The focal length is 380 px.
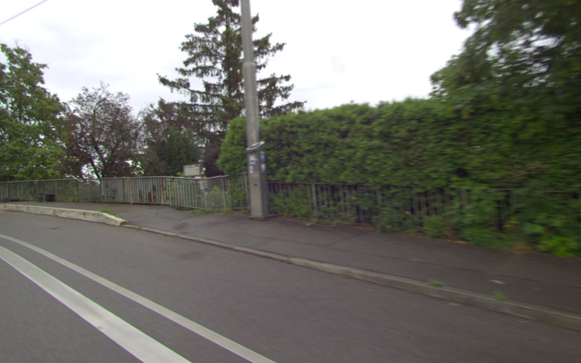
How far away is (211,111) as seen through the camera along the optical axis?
72.1 feet

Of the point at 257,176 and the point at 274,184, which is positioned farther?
the point at 274,184

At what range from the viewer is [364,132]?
25.7 feet

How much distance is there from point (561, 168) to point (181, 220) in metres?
8.25

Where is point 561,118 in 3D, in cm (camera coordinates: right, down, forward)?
(378, -87, 548)

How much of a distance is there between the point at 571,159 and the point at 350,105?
14.4 ft

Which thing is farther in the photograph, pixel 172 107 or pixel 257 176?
pixel 172 107

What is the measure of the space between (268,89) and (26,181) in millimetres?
14538

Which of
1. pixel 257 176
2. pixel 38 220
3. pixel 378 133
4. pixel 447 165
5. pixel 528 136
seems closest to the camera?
pixel 528 136

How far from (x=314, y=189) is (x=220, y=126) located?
14423 millimetres

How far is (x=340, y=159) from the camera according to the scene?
27.0 ft

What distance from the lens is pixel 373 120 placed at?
8.27 meters

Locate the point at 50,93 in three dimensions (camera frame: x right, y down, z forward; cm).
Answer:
(-1707, -606, 2613)

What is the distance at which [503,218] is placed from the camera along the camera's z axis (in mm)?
6277

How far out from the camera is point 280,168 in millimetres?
9352

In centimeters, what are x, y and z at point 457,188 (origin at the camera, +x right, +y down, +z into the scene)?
(287, 12, 670)

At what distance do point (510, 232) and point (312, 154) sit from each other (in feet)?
13.2

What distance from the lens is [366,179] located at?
764 centimetres

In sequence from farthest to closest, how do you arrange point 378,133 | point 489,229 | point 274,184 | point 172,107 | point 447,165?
point 172,107, point 274,184, point 378,133, point 447,165, point 489,229

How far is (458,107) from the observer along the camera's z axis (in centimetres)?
636

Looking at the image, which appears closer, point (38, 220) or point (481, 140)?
point (481, 140)

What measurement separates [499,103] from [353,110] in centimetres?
308

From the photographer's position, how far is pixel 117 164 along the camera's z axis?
49.0ft
